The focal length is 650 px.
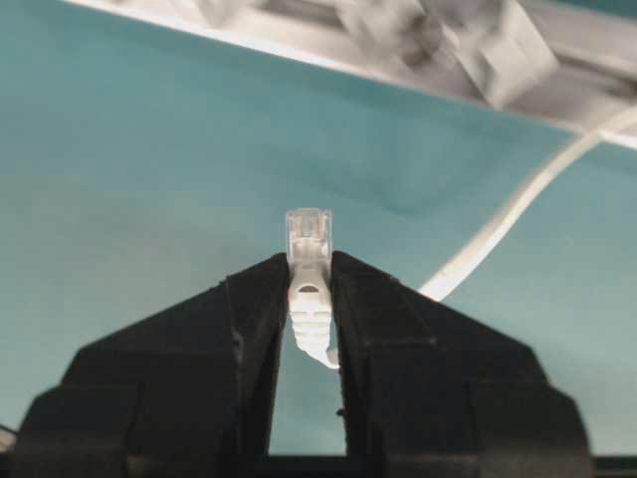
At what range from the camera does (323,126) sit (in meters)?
0.225

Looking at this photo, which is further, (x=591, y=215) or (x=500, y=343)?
(x=591, y=215)

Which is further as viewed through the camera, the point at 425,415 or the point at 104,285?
the point at 104,285

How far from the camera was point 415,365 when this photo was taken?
8.3cm

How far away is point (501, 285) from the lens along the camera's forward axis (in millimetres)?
222

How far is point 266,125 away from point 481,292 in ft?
0.314

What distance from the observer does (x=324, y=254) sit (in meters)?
0.154

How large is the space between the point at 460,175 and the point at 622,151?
5.0cm

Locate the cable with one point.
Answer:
[508,213]

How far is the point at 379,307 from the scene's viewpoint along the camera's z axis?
0.106 m

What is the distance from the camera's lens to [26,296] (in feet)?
0.925

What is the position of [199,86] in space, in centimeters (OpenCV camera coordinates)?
(-4.2, -5.8, 23.4)

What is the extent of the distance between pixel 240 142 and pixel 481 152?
0.279 ft

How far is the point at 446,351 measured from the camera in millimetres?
87

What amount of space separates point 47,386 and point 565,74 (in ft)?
0.812

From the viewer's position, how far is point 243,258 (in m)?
0.247

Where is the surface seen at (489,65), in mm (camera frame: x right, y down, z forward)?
(46, -48, 171)
